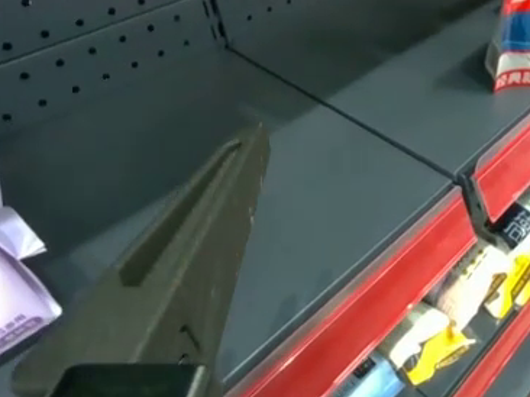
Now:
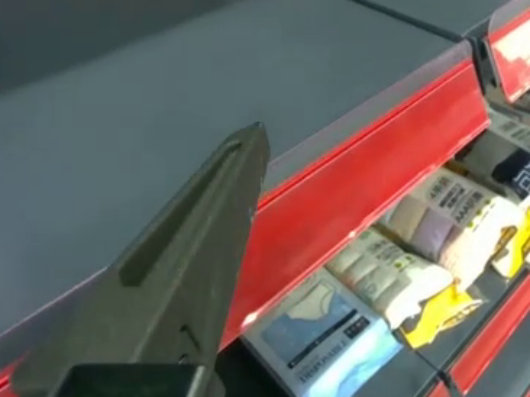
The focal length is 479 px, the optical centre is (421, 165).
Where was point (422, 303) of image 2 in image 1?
[421, 344]
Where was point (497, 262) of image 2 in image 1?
[489, 305]
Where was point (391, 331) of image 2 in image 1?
[395, 370]
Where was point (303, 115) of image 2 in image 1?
[332, 258]
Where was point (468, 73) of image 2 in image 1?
[459, 206]
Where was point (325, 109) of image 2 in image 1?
[349, 253]
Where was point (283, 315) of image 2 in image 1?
hidden
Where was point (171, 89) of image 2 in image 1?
hidden
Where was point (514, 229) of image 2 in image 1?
[504, 275]
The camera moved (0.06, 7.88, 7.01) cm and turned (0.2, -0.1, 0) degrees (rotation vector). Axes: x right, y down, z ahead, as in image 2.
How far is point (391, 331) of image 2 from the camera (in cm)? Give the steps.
Same point in image 1: (395, 370)
Lens distortion: small
With the camera's turn undone = (395, 370) rotated by (-0.2, 0.1, 0) degrees = (396, 372)
Parallax in y = 372 - 331 = 41 px
Pixels from centre = 372 - 165 = 207 px
Depth = (focal length × move down - pixels from centre × move ahead) / parallax = (479 × 7.88 - 207 × 7.01) / 41 = (3774.52 - 1451.07) / 41 = 2323.45 / 41 = 56.7 cm
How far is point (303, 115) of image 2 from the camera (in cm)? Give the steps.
Same point in image 1: (332, 258)
Lens distortion: small
With the camera's turn undone = (332, 258) rotated by (-0.2, 0.1, 0) degrees = (333, 260)
Parallax in y = 260 - 115 = 145 px
Pixels from centre = 260 - 165 = 95 px
Depth = (focal length × move down - pixels from centre × move ahead) / parallax = (479 × 7.88 - 95 × 7.01) / 145 = (3774.52 - 665.95) / 145 = 3108.57 / 145 = 21.4 cm
